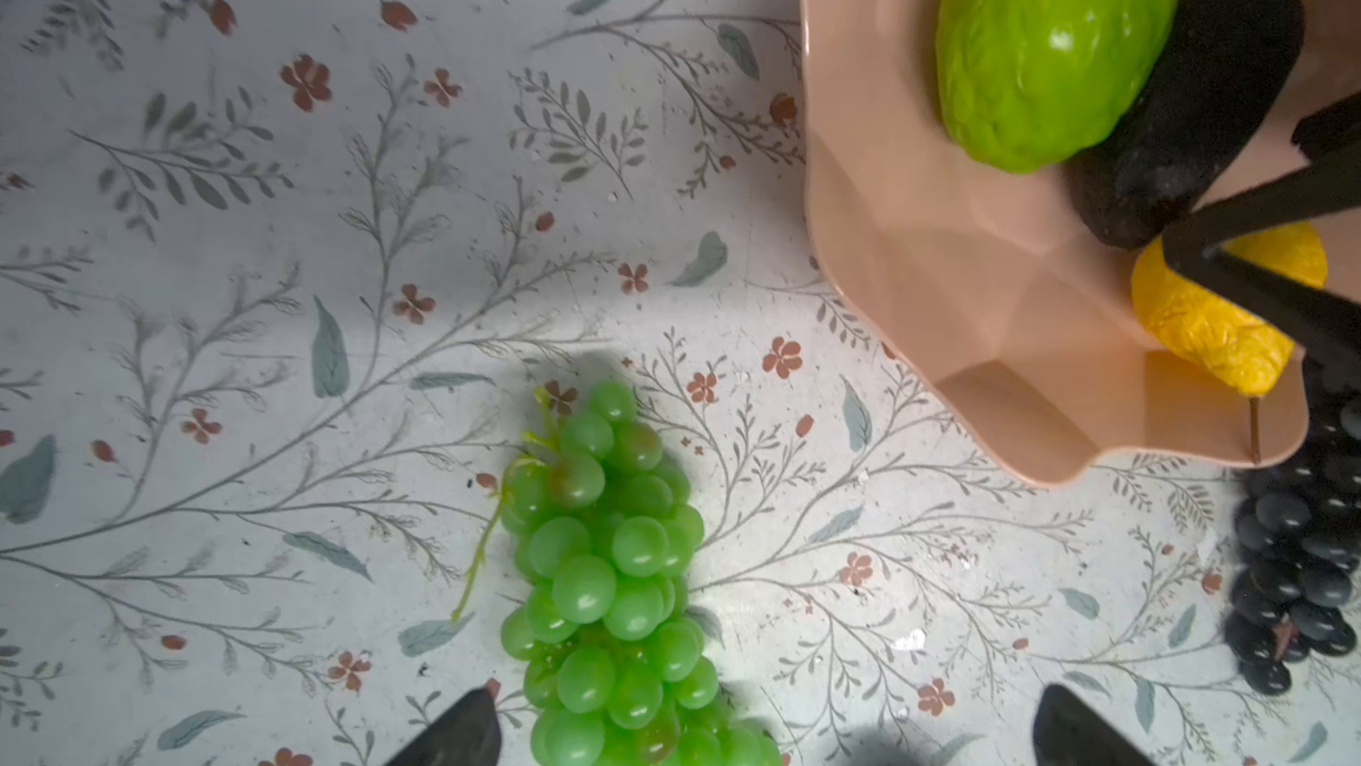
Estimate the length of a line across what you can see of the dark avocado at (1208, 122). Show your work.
Real size ≈ 4.2 cm
Endpoints: (1147, 81), (1244, 146)
Size in the image = √((1244 − 1147)² + (146 − 81)²) = 117 px
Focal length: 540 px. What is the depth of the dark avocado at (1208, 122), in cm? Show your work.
Depth = focal length × real size / size in the image = 540 × 4.2 / 117 = 19.4 cm
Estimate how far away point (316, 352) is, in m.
0.20
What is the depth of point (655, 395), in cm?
22.5
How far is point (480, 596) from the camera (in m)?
0.22
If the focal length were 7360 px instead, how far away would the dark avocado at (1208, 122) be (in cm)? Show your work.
Depth = focal length × real size / size in the image = 7360 × 4.2 / 117 = 264.2 cm
